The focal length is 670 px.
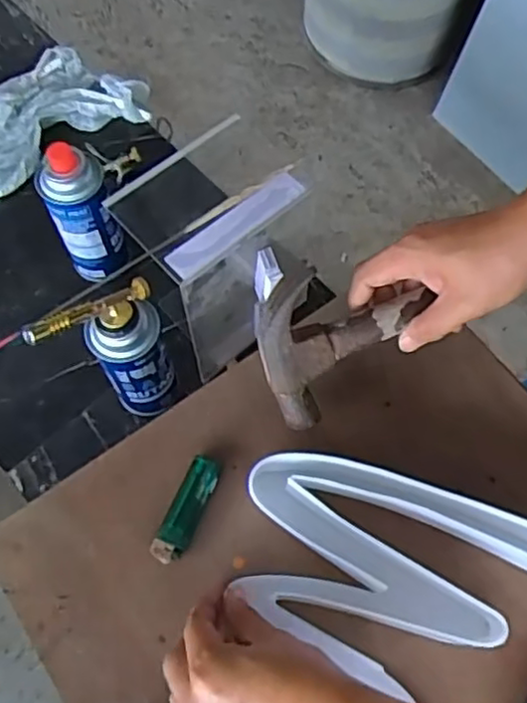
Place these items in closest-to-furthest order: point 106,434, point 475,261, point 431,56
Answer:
point 475,261, point 106,434, point 431,56

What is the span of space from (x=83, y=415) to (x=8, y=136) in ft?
1.22

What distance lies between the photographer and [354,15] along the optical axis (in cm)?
146.7

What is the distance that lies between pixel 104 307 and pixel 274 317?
171mm

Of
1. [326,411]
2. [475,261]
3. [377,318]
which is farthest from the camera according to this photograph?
[326,411]

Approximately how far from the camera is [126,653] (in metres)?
0.48

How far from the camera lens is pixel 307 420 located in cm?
51.9

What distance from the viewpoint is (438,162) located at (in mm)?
1575

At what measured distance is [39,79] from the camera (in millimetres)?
880

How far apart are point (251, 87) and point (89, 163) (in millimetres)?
1075

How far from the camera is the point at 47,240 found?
0.85 meters

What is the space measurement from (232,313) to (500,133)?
3.784 ft

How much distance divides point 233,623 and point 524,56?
4.645 feet

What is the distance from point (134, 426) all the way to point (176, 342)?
0.349ft

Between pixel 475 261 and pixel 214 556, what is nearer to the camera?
pixel 475 261

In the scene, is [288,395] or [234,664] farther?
[288,395]

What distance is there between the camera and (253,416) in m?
0.55

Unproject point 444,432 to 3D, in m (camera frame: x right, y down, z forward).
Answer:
(0.149, 0.066, 0.551)

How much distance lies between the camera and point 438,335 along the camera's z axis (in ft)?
1.59

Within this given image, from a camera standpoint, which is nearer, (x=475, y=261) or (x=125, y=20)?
(x=475, y=261)

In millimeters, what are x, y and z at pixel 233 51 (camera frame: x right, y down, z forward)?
(-79, -782, 1735)

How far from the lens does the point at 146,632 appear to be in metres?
0.49

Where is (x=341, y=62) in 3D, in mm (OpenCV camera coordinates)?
(187, -691, 1584)
